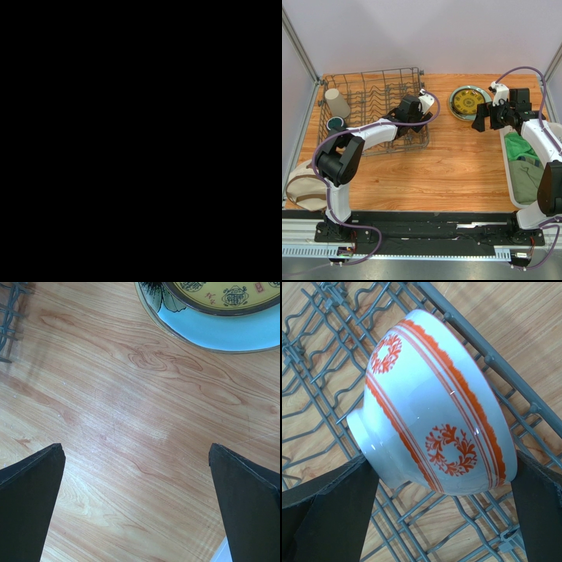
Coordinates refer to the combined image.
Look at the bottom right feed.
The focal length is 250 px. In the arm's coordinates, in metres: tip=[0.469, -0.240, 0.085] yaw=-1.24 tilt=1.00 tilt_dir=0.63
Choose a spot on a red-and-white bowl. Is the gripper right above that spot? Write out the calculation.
Red-and-white bowl: at (433, 404)
Going straight down, the gripper lands at: (444, 456)
Offset right in the image ≈ 0.020 m, after correcting for the viewing angle (in raw pixels, the point is left of the landing spot)
Offset up in the image ≈ 0.024 m
Image right, in the arm's axes = (cos(yaw), sin(yaw)) = (cos(-1.24), sin(-1.24)) = (0.325, -0.946)
Image up, in the arm's axes = (-sin(yaw), cos(yaw)) = (0.946, 0.325)
Move = offset right × image right + offset up × image up = 0.020 × (0.325, -0.946) + 0.024 × (0.946, 0.325) = (0.029, -0.011) m
Goal = tip + move = (0.469, -0.240) + (0.029, -0.011) = (0.498, -0.251) m
Distance to move = √(0.029² + (-0.011)²) = 0.031 m
Lined up (within 0.02 m)? 0.031 ≥ 0.02, so no
